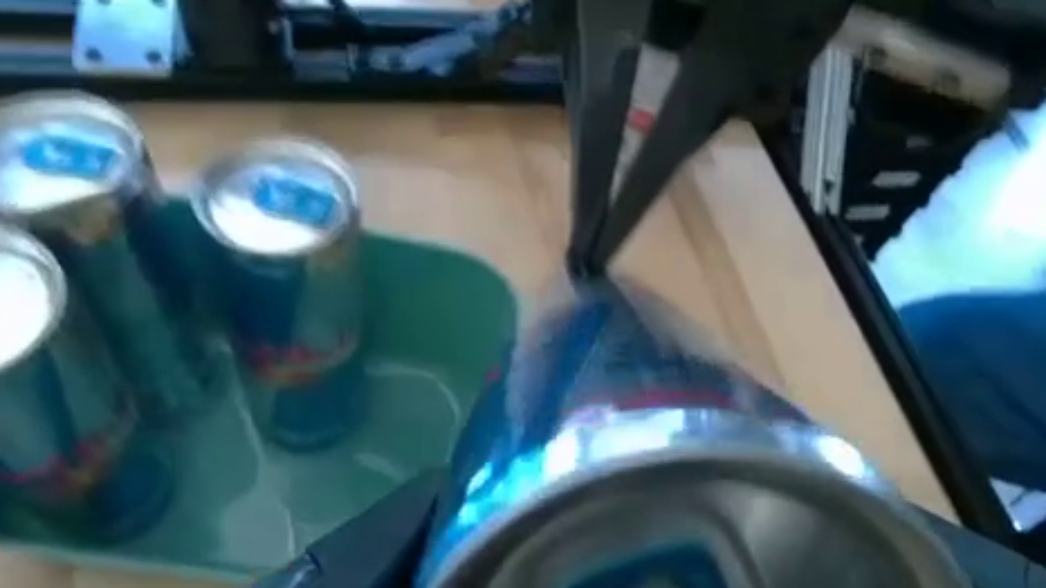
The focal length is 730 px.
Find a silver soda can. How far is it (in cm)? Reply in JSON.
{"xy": [52, 160], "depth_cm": 22.9}
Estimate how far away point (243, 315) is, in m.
0.258
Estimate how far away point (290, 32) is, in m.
0.456
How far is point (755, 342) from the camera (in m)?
0.430
